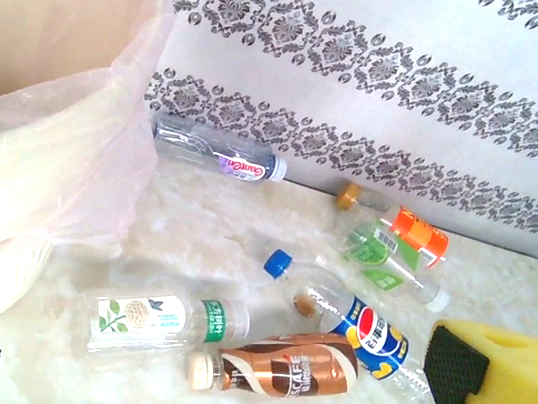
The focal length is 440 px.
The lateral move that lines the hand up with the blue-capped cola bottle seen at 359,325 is sixteen centimetres to the right.
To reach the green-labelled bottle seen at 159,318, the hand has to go left.
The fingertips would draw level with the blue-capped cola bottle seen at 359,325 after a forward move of twenty-eight centimetres.
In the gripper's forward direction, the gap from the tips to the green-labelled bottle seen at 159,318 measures twenty-two centimetres.
